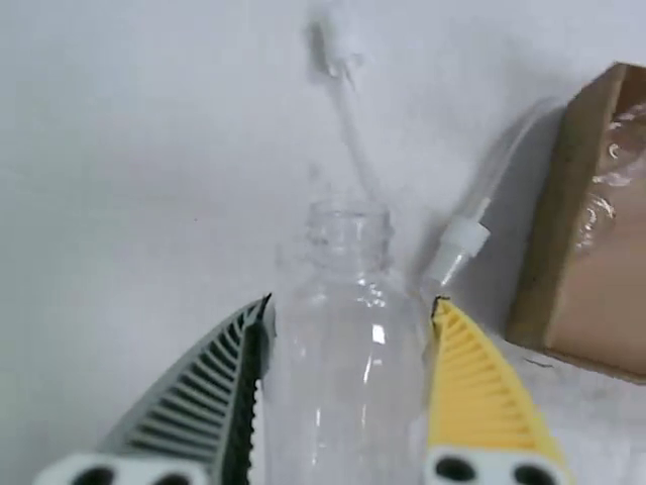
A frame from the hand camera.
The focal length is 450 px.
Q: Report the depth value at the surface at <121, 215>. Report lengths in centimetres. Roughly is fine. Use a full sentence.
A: The camera is separated from the surface at <121, 215> by 29cm.
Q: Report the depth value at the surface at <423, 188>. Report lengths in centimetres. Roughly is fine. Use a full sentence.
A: The camera is separated from the surface at <423, 188> by 29cm.
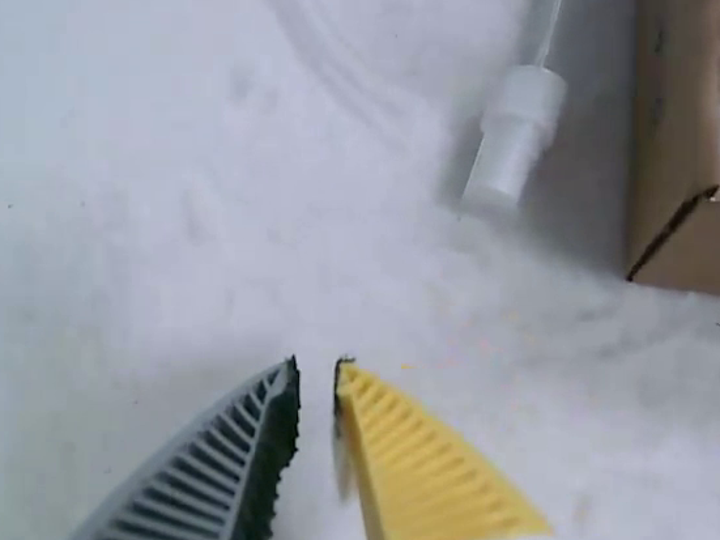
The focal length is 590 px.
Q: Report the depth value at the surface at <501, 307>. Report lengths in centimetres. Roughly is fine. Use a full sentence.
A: The camera is separated from the surface at <501, 307> by 18cm.
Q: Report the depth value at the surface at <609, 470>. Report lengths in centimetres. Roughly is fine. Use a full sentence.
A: The camera is separated from the surface at <609, 470> by 16cm.
